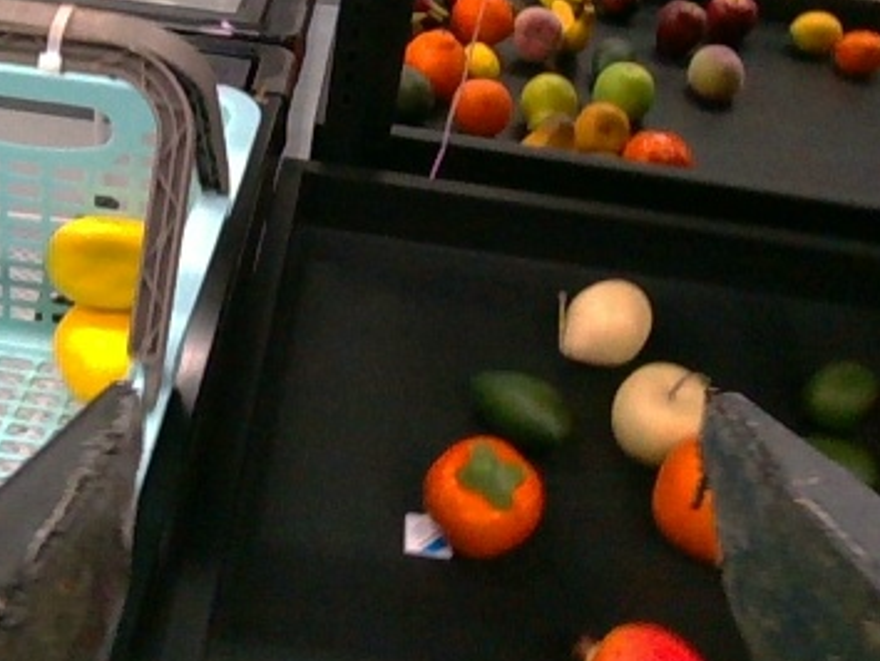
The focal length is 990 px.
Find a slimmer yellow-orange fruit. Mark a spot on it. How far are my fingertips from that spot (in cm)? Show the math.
Where the fingertips would meet: pixel (410, 419), depth ≈ 10.2 cm
Slimmer yellow-orange fruit: pixel (95, 252), depth ≈ 55.3 cm
Ahead = object depth − fingertip depth = 55.3 − 10.2 = 45.1 cm
Right of the fingertips ≈ -13.6 cm
Down from the fingertips ≈ 0.2 cm
Total distance = √(ahead² + right² + down²) = √(45.1² + (-13.6)² + 0.2²) = 47.1 cm
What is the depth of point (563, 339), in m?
0.933
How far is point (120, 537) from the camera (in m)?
0.098
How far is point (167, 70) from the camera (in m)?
0.346
